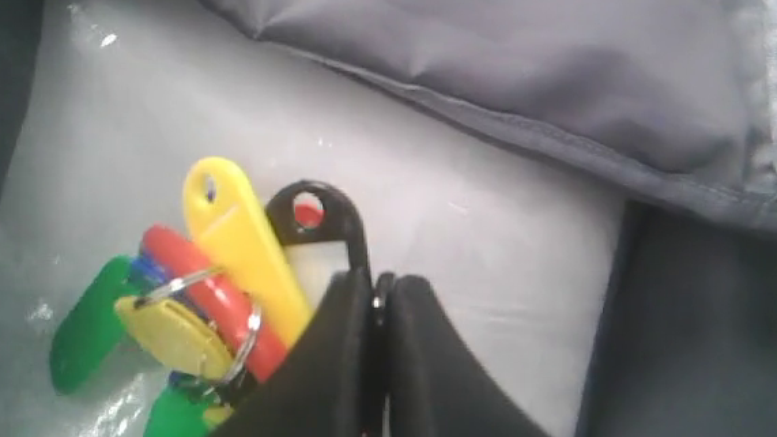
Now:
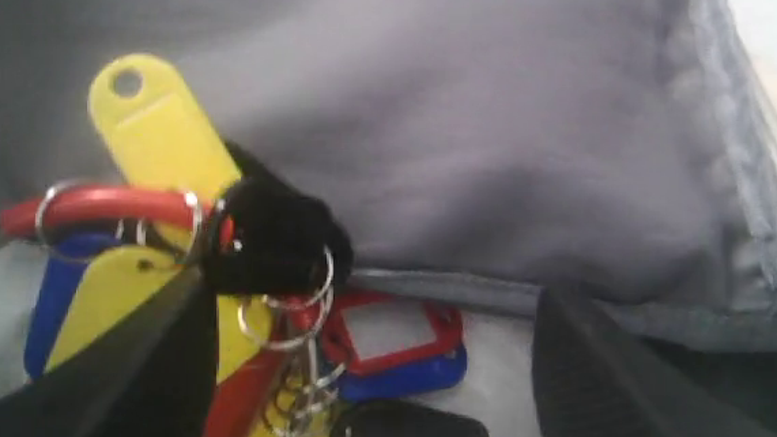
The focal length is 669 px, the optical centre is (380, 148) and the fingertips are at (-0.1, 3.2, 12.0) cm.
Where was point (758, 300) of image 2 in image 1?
[766, 187]
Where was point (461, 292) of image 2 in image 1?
[538, 139]
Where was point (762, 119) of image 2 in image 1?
out of view
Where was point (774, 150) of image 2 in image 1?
out of view
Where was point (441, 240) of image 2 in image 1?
[536, 94]
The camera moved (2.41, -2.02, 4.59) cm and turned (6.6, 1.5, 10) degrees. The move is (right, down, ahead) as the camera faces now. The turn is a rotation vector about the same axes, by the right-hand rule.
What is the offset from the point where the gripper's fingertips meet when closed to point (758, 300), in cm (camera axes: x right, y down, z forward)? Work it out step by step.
Same point in image 1: (766, 187)
Lens distortion: small
Corrected for the turn = (766, 187) rotated by (-6.6, -1.5, -10) degrees = (753, 198)
Shift in y = 198 - 300 = -102 px
Pixels from centre = 198 - 148 = 50 px
Depth = (focal length × move down - pixels from centre × move ahead) / shift = (669 × (-2.02) - 50 × 4.59) / (-102) = (-1351.38 - 229.5) / (-102) = -1580.88 / (-102) = 15.5 cm
Right of the camera ≈ 8.6 cm
Down from the camera ≈ 3.5 cm
Offset = (right, down, depth) - fingertips = (8.6, 3.5, 15.5) - (-0.1, 3.2, 12.0) = (8.7, 0.3, 3.5) cm
Between the fingers? no
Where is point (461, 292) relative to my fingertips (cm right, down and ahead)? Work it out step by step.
Same point in image 1: (538, 139)
Lens distortion: small
Corrected for the turn = (538, 139) rotated by (-6.6, -1.5, -10) degrees = (523, 190)
Shift in y = 190 - 292 = -102 px
Pixels from centre = 190 - 148 = 42 px
Depth = (focal length × move down - pixels from centre × move ahead) / shift = (669 × (-2.02) - 42 × 4.59) / (-102) = (-1351.38 - 192.78) / (-102) = -1544.16 / (-102) = 15.1 cm
Right of the camera = (x - centre x) × depth / focal length = (461 - 380) × 15.1 / 669 = 1.8 cm
Down from the camera = (y - centre y) × depth / focal length = (292 - 148) × 15.1 / 669 = 3.3 cm
Offset = (right, down, depth) - fingertips = (1.8, 3.3, 15.1) - (-0.1, 3.2, 12.0) = (1.9, 0.1, 3.1) cm
Between the fingers? no
